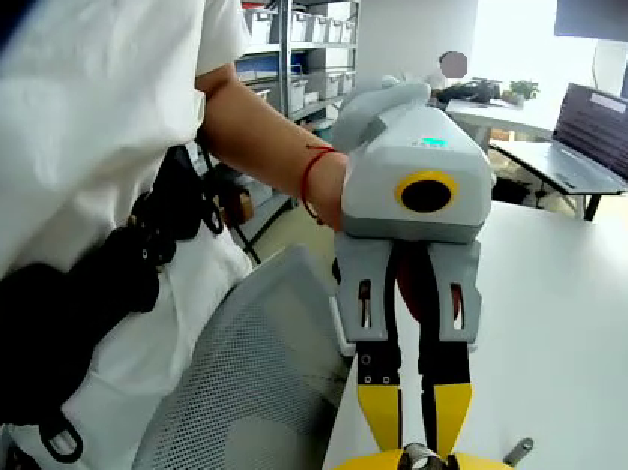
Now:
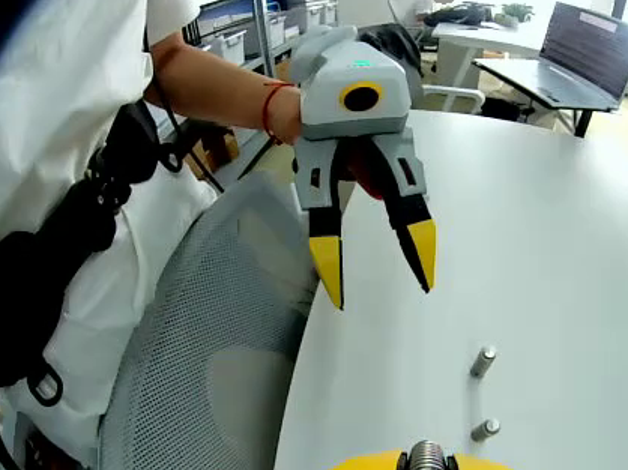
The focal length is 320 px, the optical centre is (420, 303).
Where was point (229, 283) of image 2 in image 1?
[261, 359]
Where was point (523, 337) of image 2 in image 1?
[549, 423]
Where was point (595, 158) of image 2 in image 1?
[606, 242]
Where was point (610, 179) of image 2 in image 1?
[621, 262]
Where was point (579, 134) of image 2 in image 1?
[588, 217]
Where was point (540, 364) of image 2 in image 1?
[565, 448]
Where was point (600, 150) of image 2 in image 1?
[609, 234]
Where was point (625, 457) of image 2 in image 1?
out of view
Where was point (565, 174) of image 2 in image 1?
[580, 261]
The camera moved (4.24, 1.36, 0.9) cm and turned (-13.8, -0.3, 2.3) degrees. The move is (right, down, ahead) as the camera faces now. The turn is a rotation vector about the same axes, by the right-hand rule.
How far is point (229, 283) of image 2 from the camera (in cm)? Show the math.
Match in image 1: (261, 359)
Lens distortion: too large to triangulate
Depth by eye ~ 30.0 cm
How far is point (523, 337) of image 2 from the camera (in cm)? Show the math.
Match in image 1: (549, 423)
Lens distortion: too large to triangulate
Depth by eye ~ 36.4 cm
